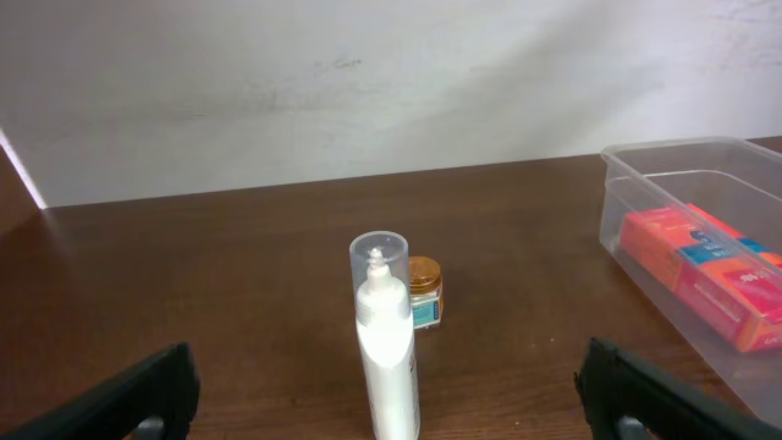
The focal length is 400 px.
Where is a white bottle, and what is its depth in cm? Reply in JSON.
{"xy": [384, 312], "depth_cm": 19.1}
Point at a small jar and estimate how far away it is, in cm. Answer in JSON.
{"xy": [424, 268], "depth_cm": 31.7}
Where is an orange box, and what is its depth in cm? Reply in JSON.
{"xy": [731, 292], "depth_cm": 24.9}
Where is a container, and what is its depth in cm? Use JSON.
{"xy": [715, 175], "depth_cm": 39.2}
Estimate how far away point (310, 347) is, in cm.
33.0
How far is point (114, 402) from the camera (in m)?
0.07
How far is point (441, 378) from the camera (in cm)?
29.1
